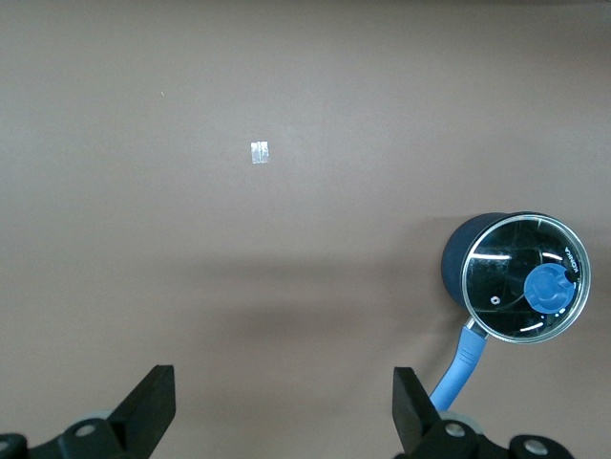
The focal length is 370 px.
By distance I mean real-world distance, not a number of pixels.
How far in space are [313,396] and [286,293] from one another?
0.171m

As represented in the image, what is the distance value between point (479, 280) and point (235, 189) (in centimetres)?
35.7

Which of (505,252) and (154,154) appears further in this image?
(154,154)

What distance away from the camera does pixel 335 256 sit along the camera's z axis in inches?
21.84

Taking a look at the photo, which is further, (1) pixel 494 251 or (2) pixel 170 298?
(2) pixel 170 298

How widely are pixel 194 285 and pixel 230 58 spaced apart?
332 mm

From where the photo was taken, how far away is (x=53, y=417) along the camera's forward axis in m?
0.571

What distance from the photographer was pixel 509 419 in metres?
0.590

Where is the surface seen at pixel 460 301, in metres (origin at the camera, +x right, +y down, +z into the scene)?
(0.211, 0.094, 0.512)

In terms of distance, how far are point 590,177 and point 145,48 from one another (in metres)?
0.678

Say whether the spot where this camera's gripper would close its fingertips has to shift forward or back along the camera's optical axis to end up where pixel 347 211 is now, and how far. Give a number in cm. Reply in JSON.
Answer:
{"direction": "forward", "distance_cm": 38.4}

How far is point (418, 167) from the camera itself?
544 mm

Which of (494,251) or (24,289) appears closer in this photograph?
(494,251)

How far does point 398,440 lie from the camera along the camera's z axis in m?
0.590

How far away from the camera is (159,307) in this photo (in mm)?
556

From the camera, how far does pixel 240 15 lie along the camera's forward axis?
0.515 meters

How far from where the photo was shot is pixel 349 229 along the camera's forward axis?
55.1 centimetres

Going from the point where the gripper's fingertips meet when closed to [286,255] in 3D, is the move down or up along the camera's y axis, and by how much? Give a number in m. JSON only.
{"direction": "up", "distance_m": 0.029}

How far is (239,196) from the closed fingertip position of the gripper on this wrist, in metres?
0.405

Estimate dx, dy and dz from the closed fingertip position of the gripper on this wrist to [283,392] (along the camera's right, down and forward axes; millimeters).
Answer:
(-29, 185, 412)

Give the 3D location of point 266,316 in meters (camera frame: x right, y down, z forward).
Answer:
(-0.063, 0.125, 0.562)

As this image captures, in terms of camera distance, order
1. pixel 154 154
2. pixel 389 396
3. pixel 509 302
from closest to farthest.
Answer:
pixel 509 302 → pixel 154 154 → pixel 389 396

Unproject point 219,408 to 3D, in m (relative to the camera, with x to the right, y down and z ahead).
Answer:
(-0.140, 0.274, 0.576)

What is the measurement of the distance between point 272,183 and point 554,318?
42.2cm

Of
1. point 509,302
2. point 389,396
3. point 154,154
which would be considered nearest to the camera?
point 509,302

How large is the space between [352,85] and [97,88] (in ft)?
1.189

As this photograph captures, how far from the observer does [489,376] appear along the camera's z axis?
582mm
